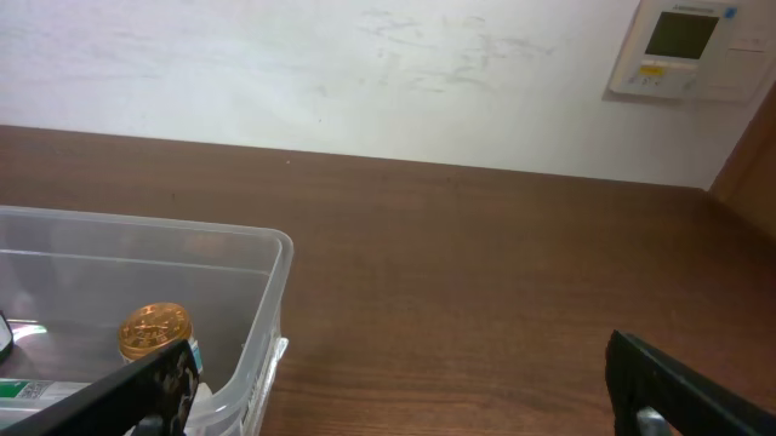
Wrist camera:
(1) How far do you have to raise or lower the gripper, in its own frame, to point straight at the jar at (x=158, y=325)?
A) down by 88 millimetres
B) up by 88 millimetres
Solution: A
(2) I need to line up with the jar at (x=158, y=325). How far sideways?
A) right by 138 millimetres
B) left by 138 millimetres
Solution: B
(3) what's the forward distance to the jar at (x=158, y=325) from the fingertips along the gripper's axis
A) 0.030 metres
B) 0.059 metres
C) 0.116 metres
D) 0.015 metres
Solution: C
